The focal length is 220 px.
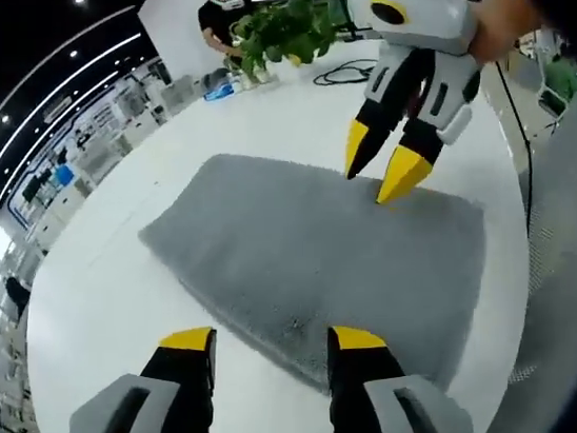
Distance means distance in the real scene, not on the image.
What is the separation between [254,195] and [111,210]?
449 mm

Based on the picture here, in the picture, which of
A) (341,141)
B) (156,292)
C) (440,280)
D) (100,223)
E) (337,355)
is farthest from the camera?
(100,223)

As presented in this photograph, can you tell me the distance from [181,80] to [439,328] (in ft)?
10.005

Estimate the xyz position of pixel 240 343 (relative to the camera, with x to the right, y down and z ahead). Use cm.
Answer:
(-3.8, 10.1, 15.4)

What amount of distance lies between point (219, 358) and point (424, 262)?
0.181 metres

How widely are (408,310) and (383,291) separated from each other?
0.93 inches

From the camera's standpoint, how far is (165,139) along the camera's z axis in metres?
0.639

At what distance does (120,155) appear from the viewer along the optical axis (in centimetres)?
191.2

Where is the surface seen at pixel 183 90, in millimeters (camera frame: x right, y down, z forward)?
(-1269, -1579, 2217)

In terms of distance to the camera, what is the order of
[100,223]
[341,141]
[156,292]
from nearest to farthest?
1. [156,292]
2. [341,141]
3. [100,223]

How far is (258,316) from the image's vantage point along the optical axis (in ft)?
0.521

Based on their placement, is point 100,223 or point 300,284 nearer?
point 300,284

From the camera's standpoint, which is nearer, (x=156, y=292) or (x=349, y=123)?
(x=156, y=292)

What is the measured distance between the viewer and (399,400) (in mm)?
48

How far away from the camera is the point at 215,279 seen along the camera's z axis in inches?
7.53

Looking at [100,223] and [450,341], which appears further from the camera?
[100,223]

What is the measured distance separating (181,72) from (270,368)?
387.9 centimetres

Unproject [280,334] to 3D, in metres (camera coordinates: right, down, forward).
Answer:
(-0.005, 0.085, 0.146)

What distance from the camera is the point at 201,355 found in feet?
0.239

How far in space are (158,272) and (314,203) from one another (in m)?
0.201

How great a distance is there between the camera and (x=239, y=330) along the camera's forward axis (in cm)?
16.2

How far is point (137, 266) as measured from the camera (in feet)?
0.836

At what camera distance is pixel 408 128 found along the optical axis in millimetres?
134
